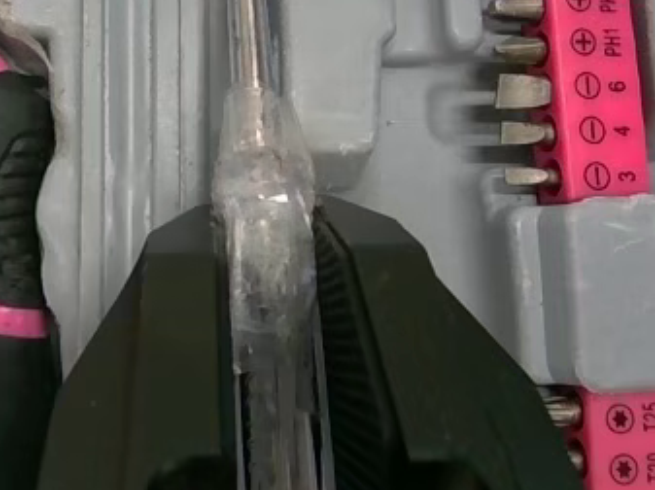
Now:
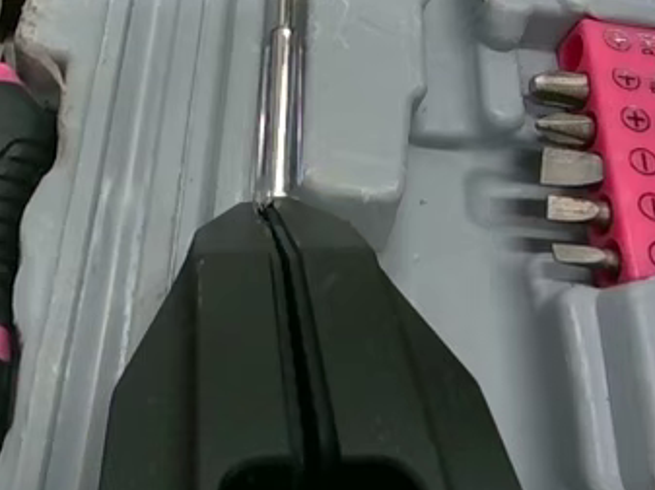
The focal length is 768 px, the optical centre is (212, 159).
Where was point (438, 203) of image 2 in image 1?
[403, 128]
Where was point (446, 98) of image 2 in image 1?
[411, 16]
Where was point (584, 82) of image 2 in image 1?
[539, 3]
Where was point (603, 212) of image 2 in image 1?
[548, 134]
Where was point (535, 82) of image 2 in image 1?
[495, 5]
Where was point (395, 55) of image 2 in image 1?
out of view
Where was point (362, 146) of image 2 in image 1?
[338, 101]
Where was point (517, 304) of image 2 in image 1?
[471, 215]
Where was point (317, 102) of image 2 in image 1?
[294, 58]
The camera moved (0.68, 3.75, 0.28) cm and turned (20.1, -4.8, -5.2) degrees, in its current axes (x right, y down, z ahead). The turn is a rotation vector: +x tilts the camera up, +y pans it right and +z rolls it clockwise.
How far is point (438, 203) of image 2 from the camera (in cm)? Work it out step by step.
Same point in image 1: (403, 128)
Lens distortion: small
Without the rotation = (403, 128) rotated by (-20.1, 4.8, 5.2) degrees = (475, 431)
Parallax in y = 431 − 203 = 228 px
Pixels from centre = 431 − 159 = 272 px
Depth = (focal length × move down − pixels from centre × move ahead) / parallax = (768 × 3.75 − 272 × 0.28) / 228 = (2880 − 76.16) / 228 = 2803.84 / 228 = 12.3 cm
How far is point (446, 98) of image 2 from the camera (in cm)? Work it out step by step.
Same point in image 1: (411, 16)
Lens distortion: small
Without the rotation = (411, 16) rotated by (-20.1, 4.8, 5.2) degrees = (482, 310)
Parallax in y = 310 − 98 = 212 px
Pixels from centre = 310 − 159 = 151 px
Depth = (focal length × move down − pixels from centre × move ahead) / parallax = (768 × 3.75 − 151 × 0.28) / 212 = (2880 − 42.28) / 212 = 2837.72 / 212 = 13.4 cm
